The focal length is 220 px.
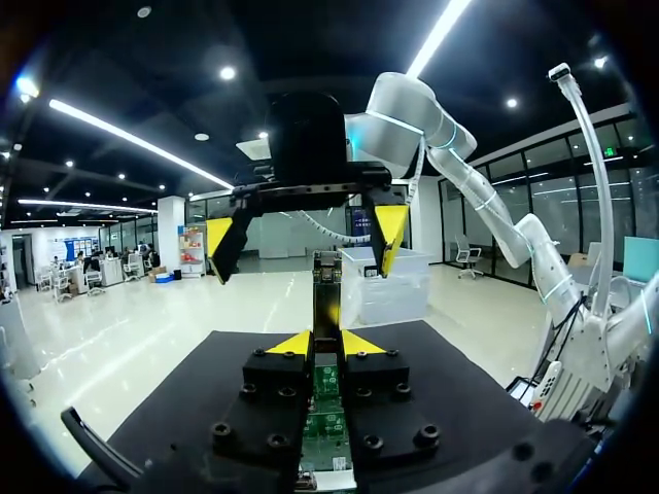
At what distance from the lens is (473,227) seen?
4.359 m

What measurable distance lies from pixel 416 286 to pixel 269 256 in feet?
13.602

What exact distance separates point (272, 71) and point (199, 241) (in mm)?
4828

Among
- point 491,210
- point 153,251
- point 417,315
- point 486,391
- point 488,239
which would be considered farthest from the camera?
point 153,251

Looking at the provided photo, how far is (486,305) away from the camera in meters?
2.441

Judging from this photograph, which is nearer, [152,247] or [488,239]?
[488,239]

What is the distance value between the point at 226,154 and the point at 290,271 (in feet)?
10.609

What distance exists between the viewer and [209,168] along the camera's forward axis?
4032mm

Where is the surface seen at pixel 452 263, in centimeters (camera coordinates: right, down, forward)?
(317.0, 35.2, 506.5)

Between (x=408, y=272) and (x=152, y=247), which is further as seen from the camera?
(x=152, y=247)

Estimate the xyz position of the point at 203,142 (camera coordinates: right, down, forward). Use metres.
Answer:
(-2.196, -1.850, 2.898)

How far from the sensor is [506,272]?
3.466 metres

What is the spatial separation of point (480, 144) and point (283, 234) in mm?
5086

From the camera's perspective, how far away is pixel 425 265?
7.770 ft

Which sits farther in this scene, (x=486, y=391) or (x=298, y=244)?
(x=298, y=244)

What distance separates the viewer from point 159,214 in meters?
4.723

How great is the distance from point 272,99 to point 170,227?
475.2 cm

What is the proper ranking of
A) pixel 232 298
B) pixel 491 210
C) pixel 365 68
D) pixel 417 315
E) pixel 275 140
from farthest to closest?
pixel 232 298, pixel 417 315, pixel 365 68, pixel 491 210, pixel 275 140

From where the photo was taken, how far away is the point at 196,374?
36.0cm

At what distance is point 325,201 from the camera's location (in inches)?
7.40

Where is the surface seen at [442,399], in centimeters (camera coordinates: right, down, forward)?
(19.7, 26.6, 28.1)

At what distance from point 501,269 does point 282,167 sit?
5049mm

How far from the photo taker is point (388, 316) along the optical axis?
234.5 cm
